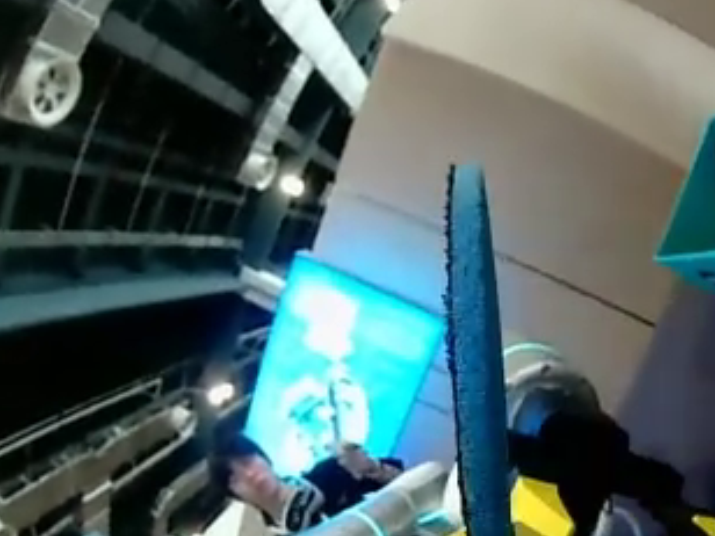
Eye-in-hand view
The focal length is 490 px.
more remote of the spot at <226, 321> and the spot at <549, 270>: spot at <226, 321>
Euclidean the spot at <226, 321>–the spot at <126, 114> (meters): 3.5
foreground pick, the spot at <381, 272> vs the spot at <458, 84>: spot at <458, 84>
